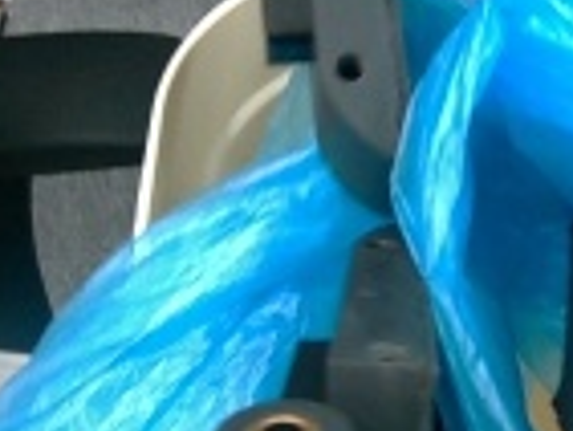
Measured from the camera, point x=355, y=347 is 3.1 inches away.
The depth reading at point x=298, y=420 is 2.8 inches.
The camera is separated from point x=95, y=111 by 19.1 inches.
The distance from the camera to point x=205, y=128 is 6.5 inches.
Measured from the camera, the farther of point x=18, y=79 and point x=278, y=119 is point x=18, y=79.
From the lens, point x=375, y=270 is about 3.6 inches away.
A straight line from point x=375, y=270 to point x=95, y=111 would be 16.2 inches long.
